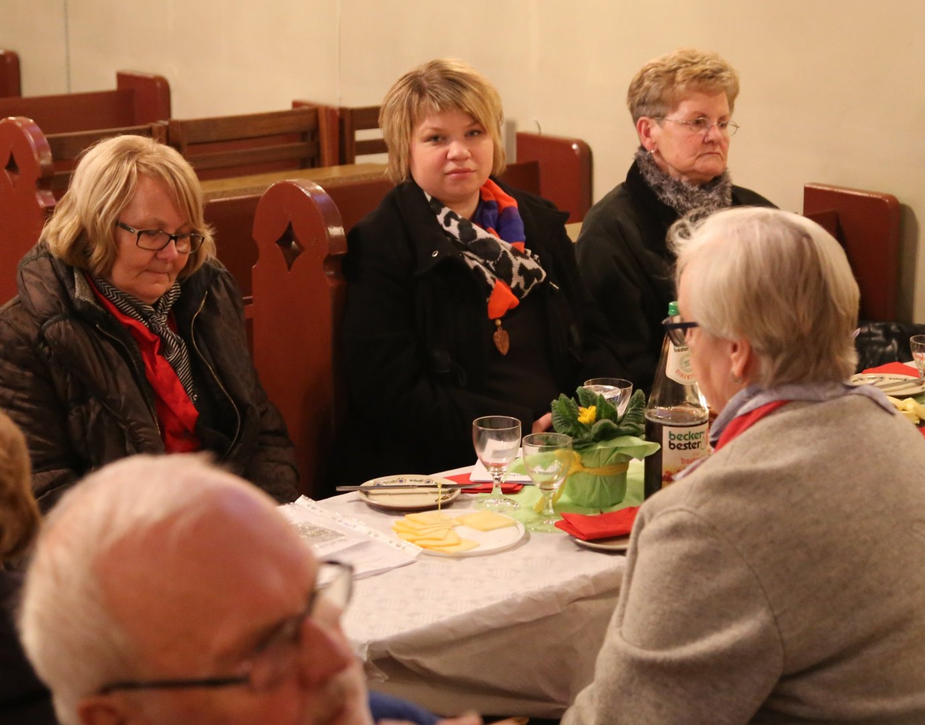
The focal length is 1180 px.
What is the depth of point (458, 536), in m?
2.062
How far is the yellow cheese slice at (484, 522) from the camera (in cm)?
210.7
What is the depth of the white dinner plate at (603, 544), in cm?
201.0
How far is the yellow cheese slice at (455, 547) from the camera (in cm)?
200.2
